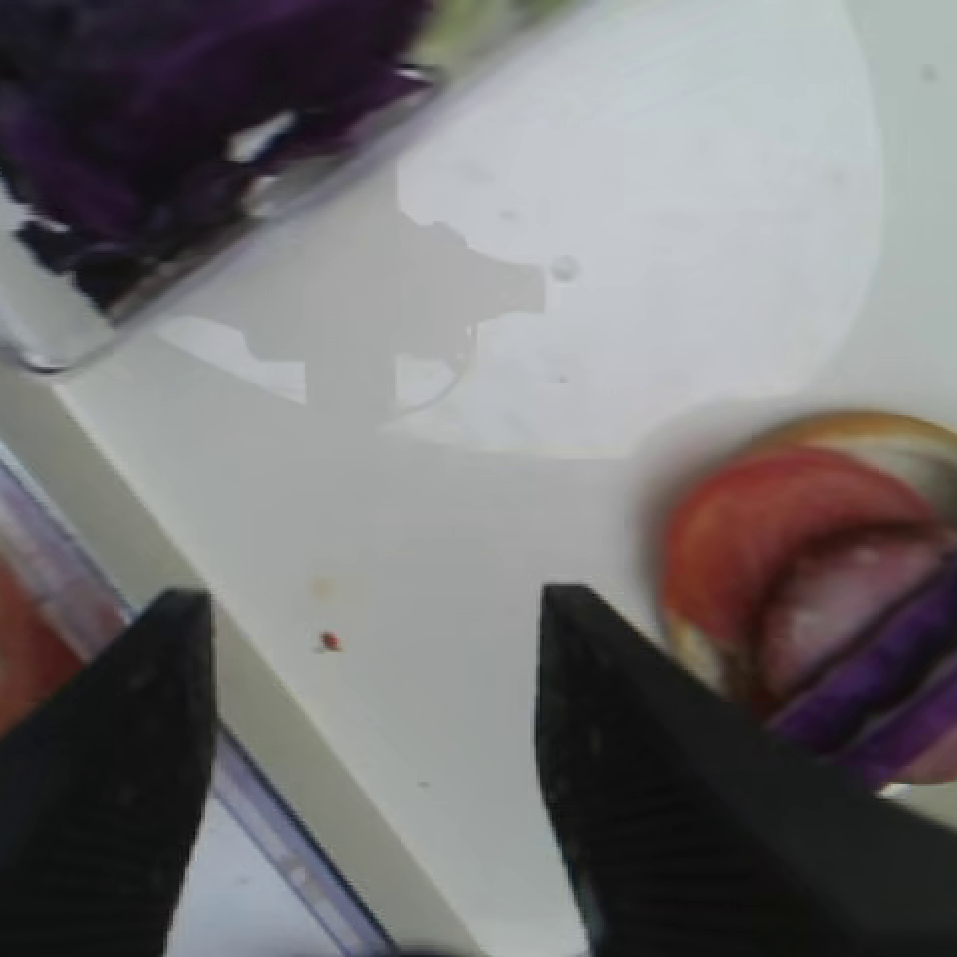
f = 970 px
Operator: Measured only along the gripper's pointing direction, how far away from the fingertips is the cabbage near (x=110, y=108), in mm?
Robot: 86 mm
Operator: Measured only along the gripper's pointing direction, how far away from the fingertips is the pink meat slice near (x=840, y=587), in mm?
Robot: 84 mm
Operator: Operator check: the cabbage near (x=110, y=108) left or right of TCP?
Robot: left
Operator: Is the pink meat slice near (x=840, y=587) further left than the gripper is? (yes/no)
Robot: no
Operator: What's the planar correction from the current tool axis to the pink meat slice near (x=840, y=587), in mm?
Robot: right by 102 mm / down by 39 mm
